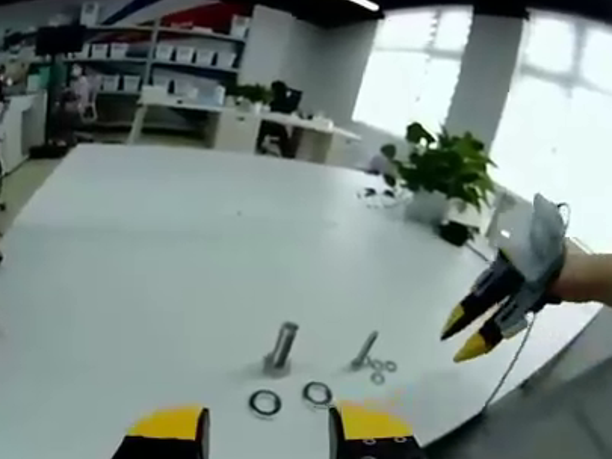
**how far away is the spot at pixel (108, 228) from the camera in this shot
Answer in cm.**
50.9

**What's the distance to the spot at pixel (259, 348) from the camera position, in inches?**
14.6

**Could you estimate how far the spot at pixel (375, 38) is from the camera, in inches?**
147.2

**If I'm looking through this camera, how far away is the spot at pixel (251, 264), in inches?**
21.1

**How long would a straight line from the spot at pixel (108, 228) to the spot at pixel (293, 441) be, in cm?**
48.1

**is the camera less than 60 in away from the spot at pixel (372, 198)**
yes

